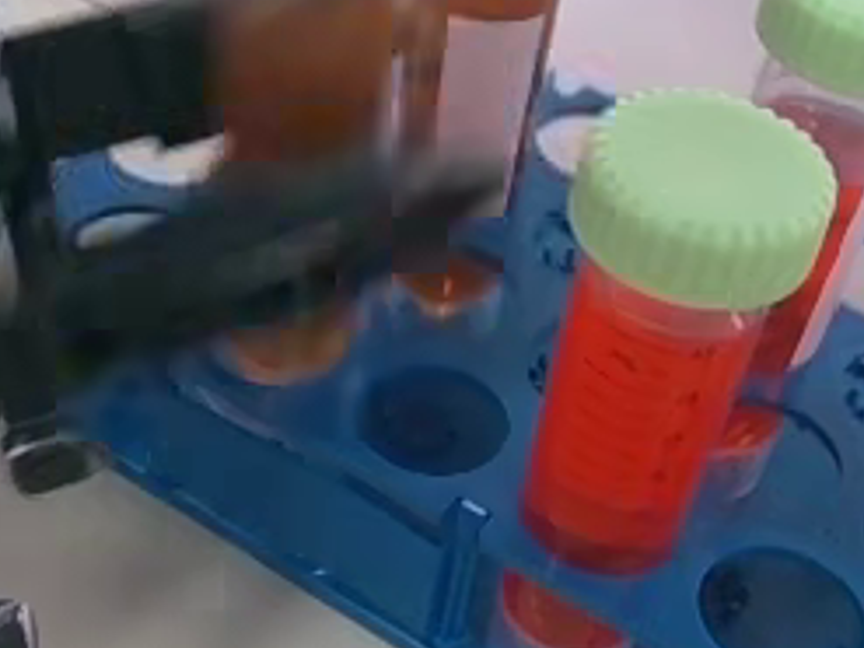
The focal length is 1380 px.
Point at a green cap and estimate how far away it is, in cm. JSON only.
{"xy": [708, 197], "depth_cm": 18.2}
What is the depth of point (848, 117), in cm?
22.6
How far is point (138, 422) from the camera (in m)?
0.285
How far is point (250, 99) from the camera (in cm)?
22.9
